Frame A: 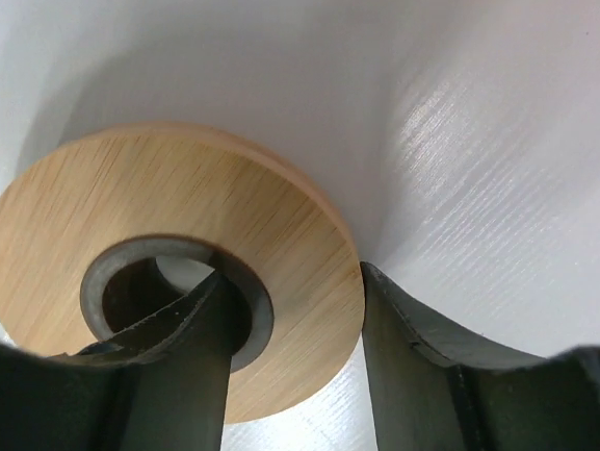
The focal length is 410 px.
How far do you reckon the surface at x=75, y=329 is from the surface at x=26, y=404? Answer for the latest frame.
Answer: 107 millimeters.
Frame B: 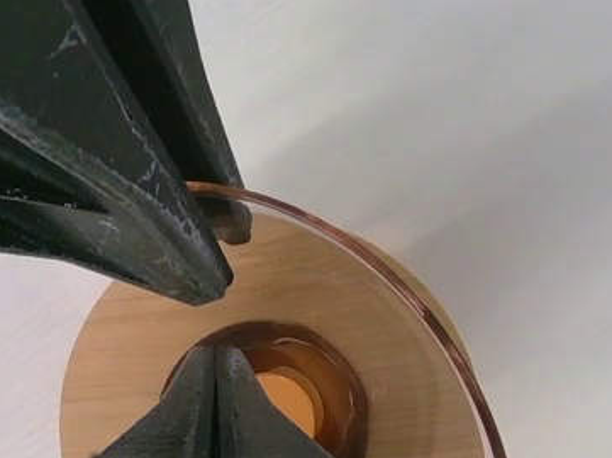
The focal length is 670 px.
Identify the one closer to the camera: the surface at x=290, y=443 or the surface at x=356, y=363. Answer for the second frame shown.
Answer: The surface at x=290, y=443.
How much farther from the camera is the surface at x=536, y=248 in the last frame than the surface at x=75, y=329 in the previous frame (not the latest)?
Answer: 189 millimeters.
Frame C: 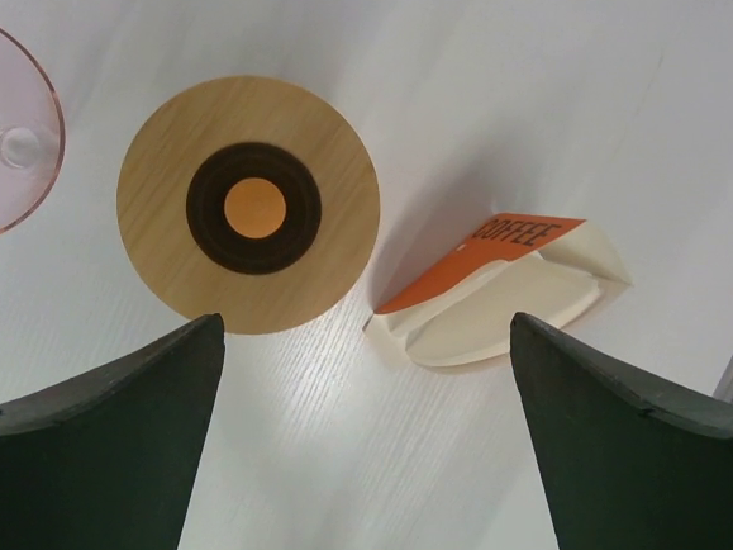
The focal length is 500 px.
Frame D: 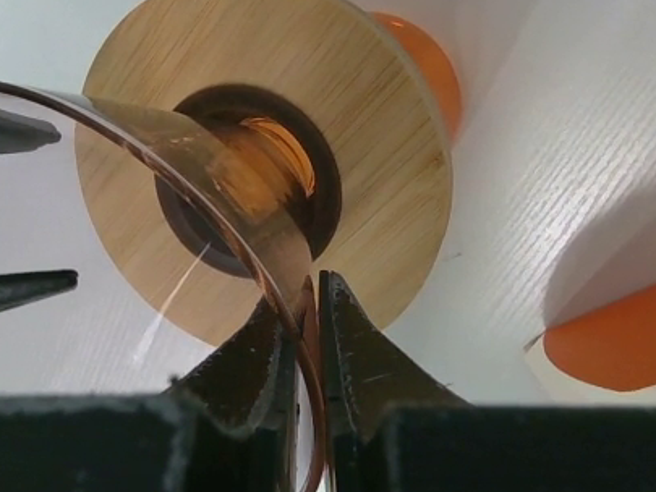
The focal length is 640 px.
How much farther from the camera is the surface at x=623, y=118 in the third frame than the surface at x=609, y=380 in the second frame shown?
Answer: 109 millimeters.
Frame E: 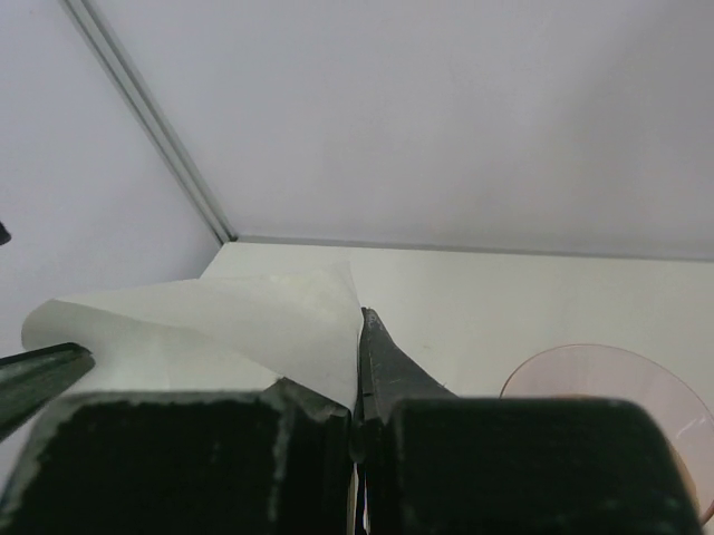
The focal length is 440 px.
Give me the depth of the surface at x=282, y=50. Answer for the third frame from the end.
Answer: 352 millimeters.
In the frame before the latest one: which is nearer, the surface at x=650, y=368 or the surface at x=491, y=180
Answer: The surface at x=650, y=368.
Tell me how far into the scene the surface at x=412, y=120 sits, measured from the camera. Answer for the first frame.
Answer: 122 millimeters.
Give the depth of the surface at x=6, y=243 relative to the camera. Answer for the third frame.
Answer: 332 millimeters.
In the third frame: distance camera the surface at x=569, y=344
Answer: 114 millimeters.
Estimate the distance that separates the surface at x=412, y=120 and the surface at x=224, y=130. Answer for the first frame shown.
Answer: 57 millimeters.
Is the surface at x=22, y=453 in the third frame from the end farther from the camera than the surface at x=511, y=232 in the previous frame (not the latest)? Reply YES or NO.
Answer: NO.
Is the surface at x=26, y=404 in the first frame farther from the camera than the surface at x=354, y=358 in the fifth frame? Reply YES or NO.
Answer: NO.
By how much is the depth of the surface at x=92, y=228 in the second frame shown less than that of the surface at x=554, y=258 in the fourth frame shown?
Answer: 210 millimeters.
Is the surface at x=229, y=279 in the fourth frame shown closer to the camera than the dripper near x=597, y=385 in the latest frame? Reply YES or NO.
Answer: YES.
